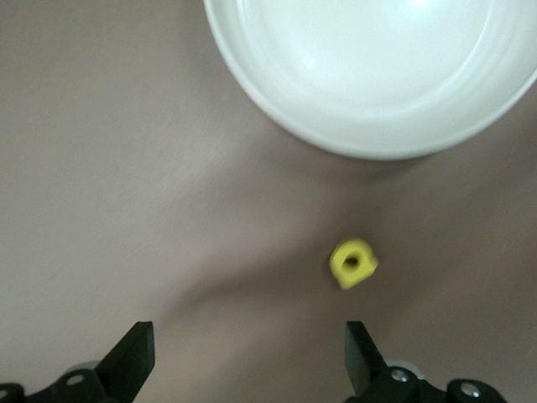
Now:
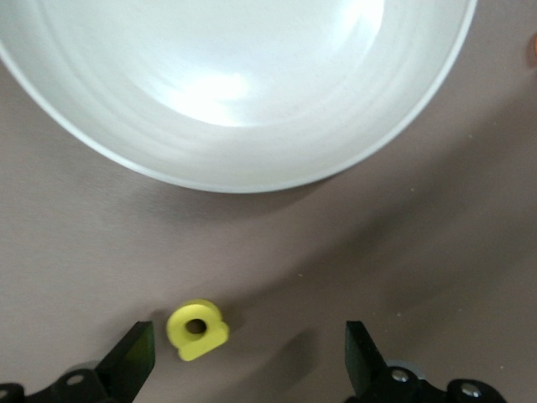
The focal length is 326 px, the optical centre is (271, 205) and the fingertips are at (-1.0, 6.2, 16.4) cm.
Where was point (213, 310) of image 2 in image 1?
[367, 246]
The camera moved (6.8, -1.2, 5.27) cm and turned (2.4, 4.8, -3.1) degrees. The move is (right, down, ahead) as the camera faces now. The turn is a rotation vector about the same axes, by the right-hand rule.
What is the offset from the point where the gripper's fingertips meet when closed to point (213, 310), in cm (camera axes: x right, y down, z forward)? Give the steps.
In image 1: (367, 246)
Lens distortion: small
Without the rotation = (367, 246) rotated by (-2.4, -4.8, 3.1) degrees = (336, 263)
Disparity in x = 336 - 213 = 123 px
Pixels from centre = 336 - 271 = 65 px
Depth = (focal length * move right - pixels from centre * move ahead) / disparity = (326 * 6.8 - 65 * 5.27) / 123 = (2216.8 - 342.55) / 123 = 1874.25 / 123 = 15.2 cm
Right of the camera = (x - centre x) * depth / focal length = (213 - 271) * 15.2 / 326 = -2.7 cm
Down from the camera = (y - centre y) * depth / focal length = (310 - 205) * 15.2 / 326 = 4.9 cm
From the fingertips = (right, down, depth) - fingertips = (-2.7, 4.9, 15.2) - (-1.0, 6.2, 16.4) = (-1.7, -1.3, -1.2) cm
Would closing now pinch that exact spot? maybe
